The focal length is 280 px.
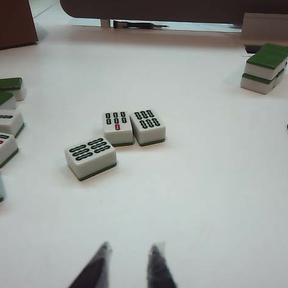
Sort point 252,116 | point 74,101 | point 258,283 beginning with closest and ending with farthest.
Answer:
point 258,283 → point 252,116 → point 74,101

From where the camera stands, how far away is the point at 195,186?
0.909 ft

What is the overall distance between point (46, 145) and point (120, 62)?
0.269 meters

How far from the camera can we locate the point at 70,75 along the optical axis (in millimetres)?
495

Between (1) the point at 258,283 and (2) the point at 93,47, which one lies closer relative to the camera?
(1) the point at 258,283

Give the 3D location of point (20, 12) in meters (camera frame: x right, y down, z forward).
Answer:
(-0.246, -0.263, 0.573)

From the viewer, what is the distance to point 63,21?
2.498 feet

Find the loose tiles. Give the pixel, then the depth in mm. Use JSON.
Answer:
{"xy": [117, 135], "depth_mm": 322}

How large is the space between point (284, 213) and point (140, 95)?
0.264 meters

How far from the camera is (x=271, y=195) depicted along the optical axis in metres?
0.265

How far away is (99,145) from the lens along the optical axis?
297mm

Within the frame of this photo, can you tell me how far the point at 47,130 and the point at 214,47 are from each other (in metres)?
0.408

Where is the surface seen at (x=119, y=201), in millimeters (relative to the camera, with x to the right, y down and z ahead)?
(-23, 54, 264)

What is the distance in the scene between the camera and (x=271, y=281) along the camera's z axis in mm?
200

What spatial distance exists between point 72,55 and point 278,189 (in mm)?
464

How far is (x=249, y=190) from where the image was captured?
272 millimetres

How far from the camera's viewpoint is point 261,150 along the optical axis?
321 mm

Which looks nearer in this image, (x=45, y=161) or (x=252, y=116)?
(x=45, y=161)
